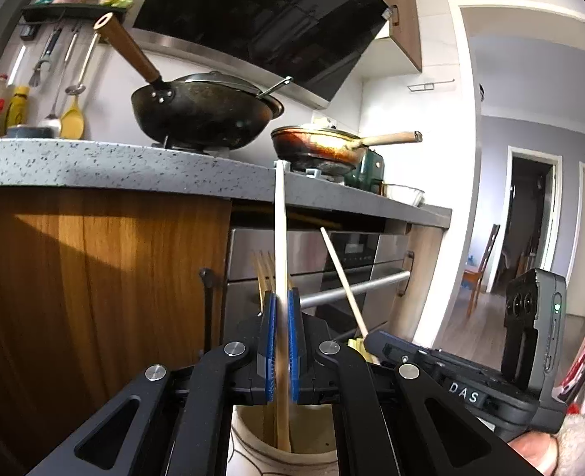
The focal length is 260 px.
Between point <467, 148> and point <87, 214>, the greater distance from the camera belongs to point <467, 148>.
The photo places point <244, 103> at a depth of 45.2 centimetres.
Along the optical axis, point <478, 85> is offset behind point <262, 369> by 81.5 centimetres.
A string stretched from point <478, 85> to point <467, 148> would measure 42.1 centimetres.
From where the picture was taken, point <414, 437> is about 4.5 centimetres away.
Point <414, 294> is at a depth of 90.7 centimetres.
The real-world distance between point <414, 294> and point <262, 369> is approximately 98.3 centimetres.
